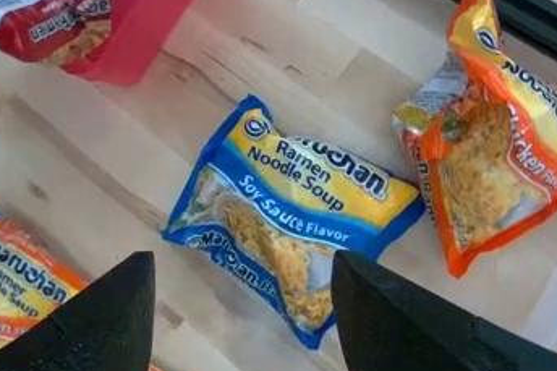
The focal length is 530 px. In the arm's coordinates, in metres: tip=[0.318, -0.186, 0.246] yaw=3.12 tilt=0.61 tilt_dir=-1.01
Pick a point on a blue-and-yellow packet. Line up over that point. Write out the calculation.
Blue-and-yellow packet: at (290, 217)
Where the gripper would land: (361, 273)
Gap right in the picture ≈ -0.036 m
Gap up in the picture ≈ 0.032 m
Picture right, in the arm's axes = (cos(yaw), sin(yaw)) = (cos(3.12), sin(3.12)) = (-1.000, 0.022)
Picture up, in the arm's axes = (-sin(yaw), cos(yaw)) = (-0.022, -1.000)
Move = gap right * picture right + gap up * picture up = -0.036 * (-1.000, 0.022) + 0.032 * (-0.022, -1.000) = (0.035, -0.033) m
New position = tip + move = (0.318, -0.186) + (0.035, -0.033) = (0.353, -0.219) m
Length of the move = sqrt(0.035^2 + (-0.033)^2) = 0.048 m
Lined up before moving (within 0.02 m)? 0.048 >= 0.02, so no
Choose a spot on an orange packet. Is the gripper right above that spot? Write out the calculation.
Orange packet: at (509, 120)
Where the gripper would land: (361, 273)
Gap right in the picture ≈ 0.077 m
Gap up in the picture ≈ 0.075 m
Picture right, in the arm's axes = (cos(yaw), sin(yaw)) = (cos(3.12), sin(3.12)) = (-1.000, 0.022)
Picture up, in the arm's axes = (-sin(yaw), cos(yaw)) = (-0.022, -1.000)
Move = gap right * picture right + gap up * picture up = 0.077 * (-1.000, 0.022) + 0.075 * (-0.022, -1.000) = (-0.079, -0.073) m
New position = tip + move = (0.318, -0.186) + (-0.079, -0.073) = (0.239, -0.259) m
Length of the move = sqrt((-0.079)^2 + (-0.073)^2) = 0.108 m
Lined up (within 0.02 m)? 0.108 >= 0.02, so no
